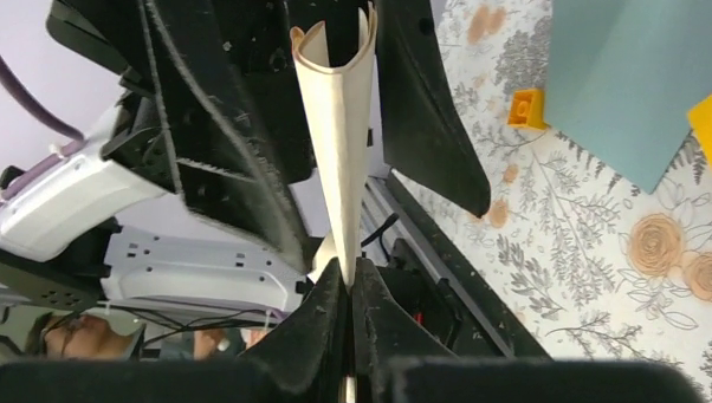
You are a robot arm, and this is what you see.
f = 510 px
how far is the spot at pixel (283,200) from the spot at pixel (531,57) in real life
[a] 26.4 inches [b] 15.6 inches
b
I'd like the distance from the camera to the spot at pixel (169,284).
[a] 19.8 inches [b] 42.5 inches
a
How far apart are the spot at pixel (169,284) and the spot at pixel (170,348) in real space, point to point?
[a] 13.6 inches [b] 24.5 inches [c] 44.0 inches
a
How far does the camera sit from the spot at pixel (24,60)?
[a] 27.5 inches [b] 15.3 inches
a
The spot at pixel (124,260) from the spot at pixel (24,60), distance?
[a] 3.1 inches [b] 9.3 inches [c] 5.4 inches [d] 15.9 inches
d
